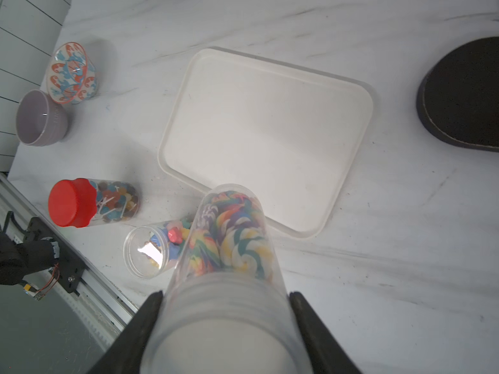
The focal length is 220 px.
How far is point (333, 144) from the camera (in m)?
0.31
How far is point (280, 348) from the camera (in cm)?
6.6
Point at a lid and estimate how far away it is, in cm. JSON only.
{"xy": [72, 205], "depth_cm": 31.0}
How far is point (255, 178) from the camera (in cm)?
34.9
